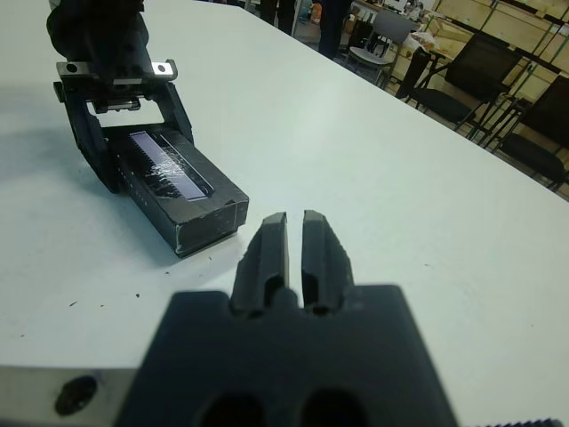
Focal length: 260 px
Question: Estimate the camera's range to point (252, 227).
Answer: Approximately 20.8 cm

Question: Could you estimate how far point (140, 233) is from the camera?
Answer: Approximately 17.8 cm

Question: Compute the depth of point (143, 308) in camera coordinates.
Answer: Approximately 14.7 cm

Question: Can you tell me whether point (391, 26) or point (92, 151) is closer to the camera?
Answer: Point (92, 151)

